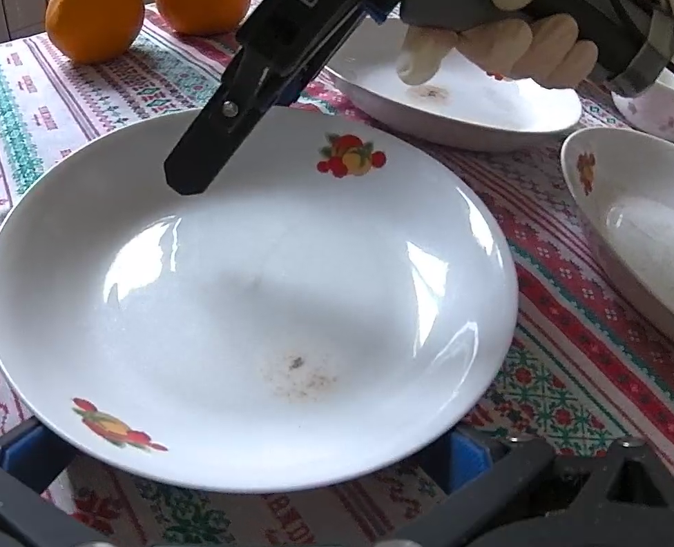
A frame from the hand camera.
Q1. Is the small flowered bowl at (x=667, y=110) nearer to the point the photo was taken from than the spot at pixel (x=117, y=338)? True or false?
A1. false

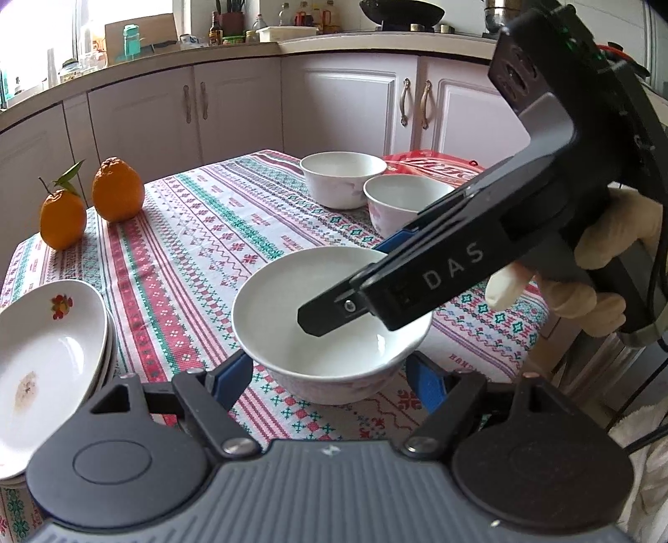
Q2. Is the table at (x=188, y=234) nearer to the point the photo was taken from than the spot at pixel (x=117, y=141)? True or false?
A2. true

